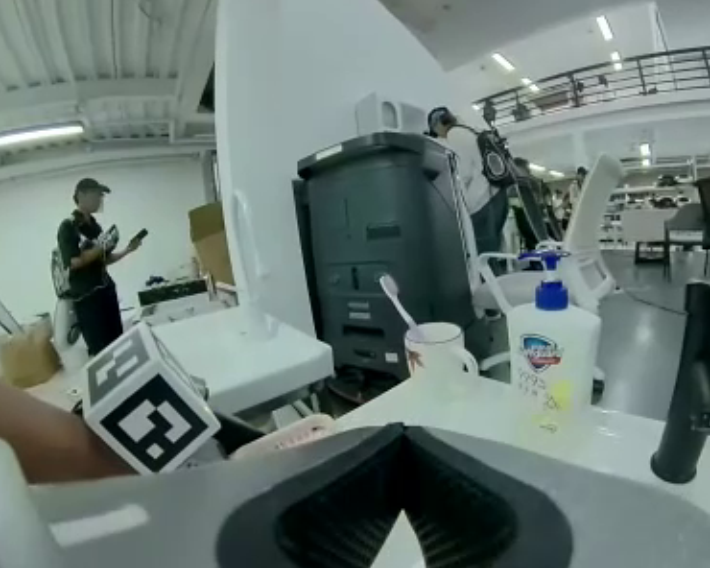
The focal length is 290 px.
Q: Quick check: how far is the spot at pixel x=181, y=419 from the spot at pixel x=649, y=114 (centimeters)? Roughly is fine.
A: 618 cm.
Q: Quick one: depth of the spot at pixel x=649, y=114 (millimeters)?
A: 2865 mm.
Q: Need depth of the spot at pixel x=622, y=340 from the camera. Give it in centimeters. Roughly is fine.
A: 125 cm.
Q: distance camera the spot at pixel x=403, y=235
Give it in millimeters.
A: 925 mm.
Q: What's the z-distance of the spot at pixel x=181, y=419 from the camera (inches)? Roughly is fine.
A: 7 in.
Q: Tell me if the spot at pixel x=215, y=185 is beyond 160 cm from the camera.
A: Yes.
